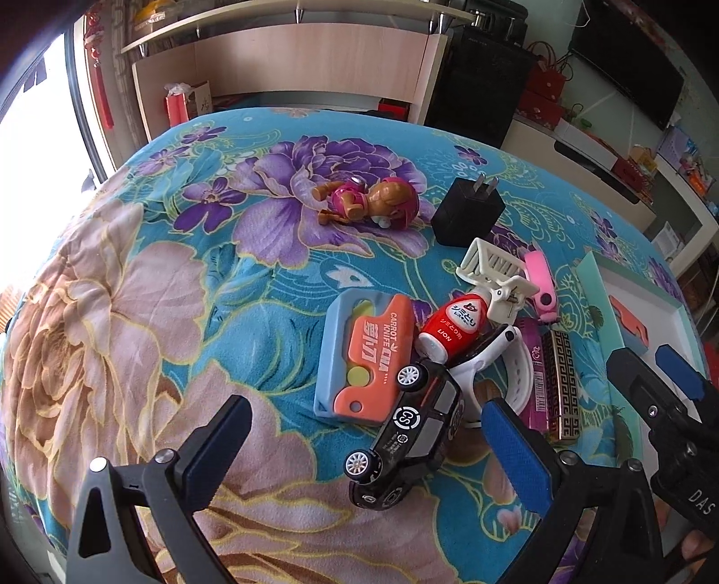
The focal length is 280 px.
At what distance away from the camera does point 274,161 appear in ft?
0.786

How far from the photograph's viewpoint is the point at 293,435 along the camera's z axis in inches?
4.84

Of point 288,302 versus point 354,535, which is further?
point 288,302

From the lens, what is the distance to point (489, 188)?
176 millimetres

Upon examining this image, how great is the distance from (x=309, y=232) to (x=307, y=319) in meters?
0.075

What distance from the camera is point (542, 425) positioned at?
133mm

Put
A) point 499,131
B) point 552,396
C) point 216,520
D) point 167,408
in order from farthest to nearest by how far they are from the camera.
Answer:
point 499,131, point 552,396, point 167,408, point 216,520

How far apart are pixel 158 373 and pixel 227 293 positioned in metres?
0.067

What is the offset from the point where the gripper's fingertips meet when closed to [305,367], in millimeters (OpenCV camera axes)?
(-31, -8, 11)

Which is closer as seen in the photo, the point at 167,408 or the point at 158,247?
the point at 167,408

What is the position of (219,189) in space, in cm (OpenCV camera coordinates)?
(-13.0, -11.4, 20.5)

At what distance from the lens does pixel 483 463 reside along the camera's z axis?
126mm

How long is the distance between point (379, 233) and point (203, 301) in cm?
13.5

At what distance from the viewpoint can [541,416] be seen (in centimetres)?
13.5

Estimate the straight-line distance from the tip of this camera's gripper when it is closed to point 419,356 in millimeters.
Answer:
38

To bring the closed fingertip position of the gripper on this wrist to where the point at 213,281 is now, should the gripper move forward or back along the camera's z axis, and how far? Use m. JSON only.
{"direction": "forward", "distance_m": 0.030}

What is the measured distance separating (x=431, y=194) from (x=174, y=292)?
0.765 feet

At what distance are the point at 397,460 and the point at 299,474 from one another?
5.2cm

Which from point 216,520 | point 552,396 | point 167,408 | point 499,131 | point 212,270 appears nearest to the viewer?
point 216,520

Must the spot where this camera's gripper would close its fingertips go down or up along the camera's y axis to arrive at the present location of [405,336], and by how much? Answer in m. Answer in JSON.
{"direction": "up", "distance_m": 0.025}

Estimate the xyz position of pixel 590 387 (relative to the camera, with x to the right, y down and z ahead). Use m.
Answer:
(0.177, 0.055, 0.157)

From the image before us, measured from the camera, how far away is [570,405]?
0.134 m

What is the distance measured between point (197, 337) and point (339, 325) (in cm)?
8.5

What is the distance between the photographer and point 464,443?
0.428 ft

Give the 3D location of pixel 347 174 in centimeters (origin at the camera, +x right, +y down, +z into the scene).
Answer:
(-1.7, -13.8, 24.1)

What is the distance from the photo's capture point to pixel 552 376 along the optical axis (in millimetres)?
150
